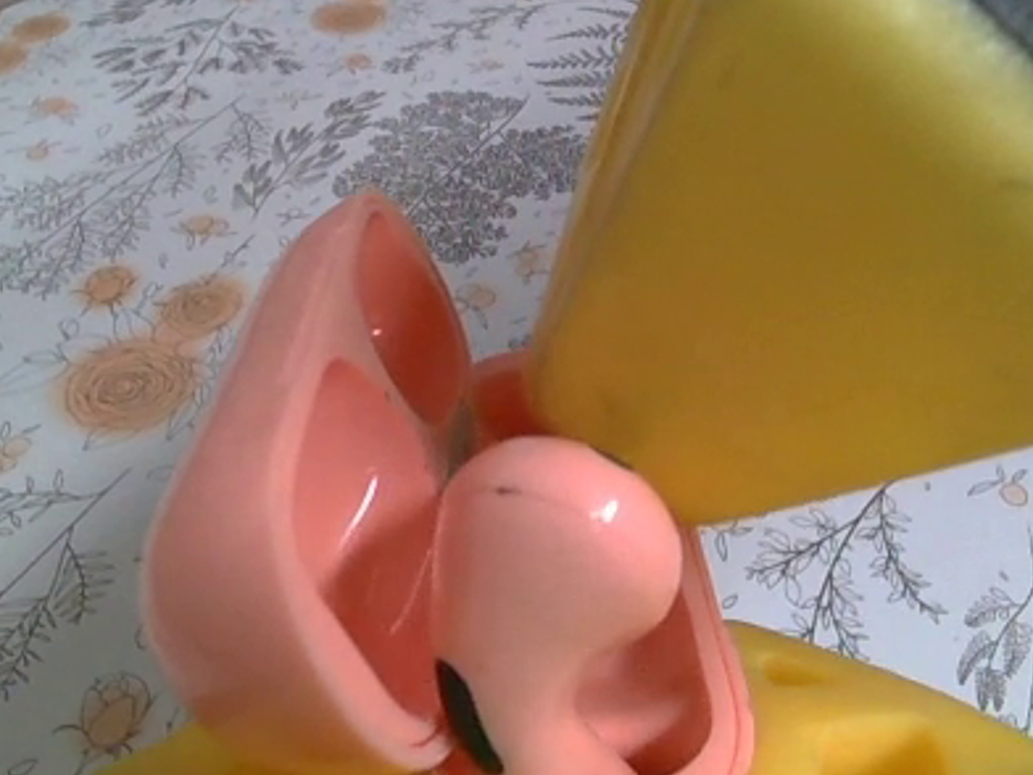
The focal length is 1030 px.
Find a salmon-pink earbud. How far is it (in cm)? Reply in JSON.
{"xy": [557, 565], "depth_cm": 5.9}
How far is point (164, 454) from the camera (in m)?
0.312
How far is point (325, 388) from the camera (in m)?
0.065
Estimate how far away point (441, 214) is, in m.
0.412
